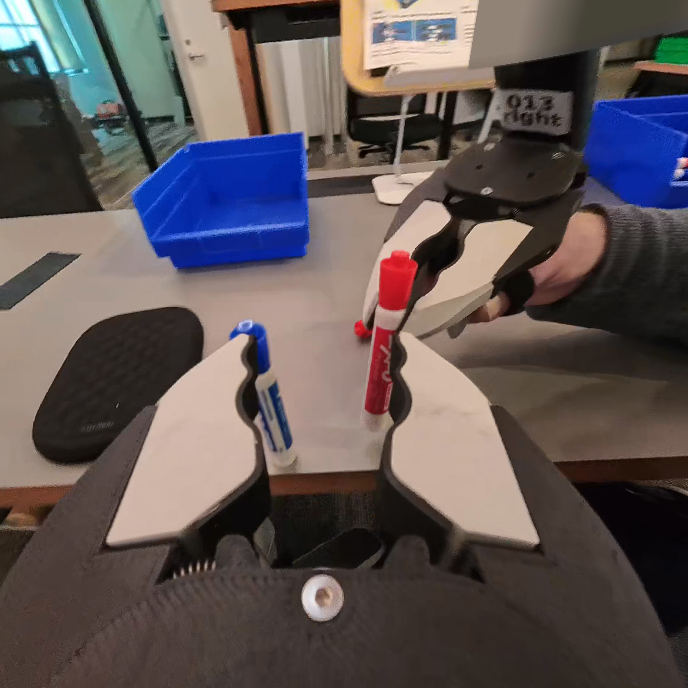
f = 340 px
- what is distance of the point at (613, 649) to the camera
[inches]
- 2 in.
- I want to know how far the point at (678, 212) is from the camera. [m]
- 0.26 m.
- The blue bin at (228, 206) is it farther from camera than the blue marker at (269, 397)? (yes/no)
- Yes.
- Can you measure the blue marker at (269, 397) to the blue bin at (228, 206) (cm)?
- 57 cm.
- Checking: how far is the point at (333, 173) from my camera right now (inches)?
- 31 in.
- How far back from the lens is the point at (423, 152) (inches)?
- 141 in.
